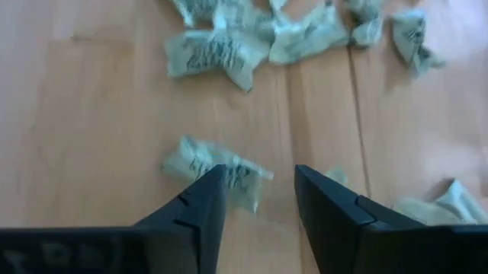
**gripper has to go right for the packet seen at (202, 50)? Return JSON.**
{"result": false}

**In the wrist camera image, does the gripper need to move up or down to point straight at the packet seen at (202, 50)? Return JSON.**
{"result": "up"}

**What's the distance from my viewpoint to the packet seen at (202, 50), in centimetres? Return JSON.**
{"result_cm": 13.1}

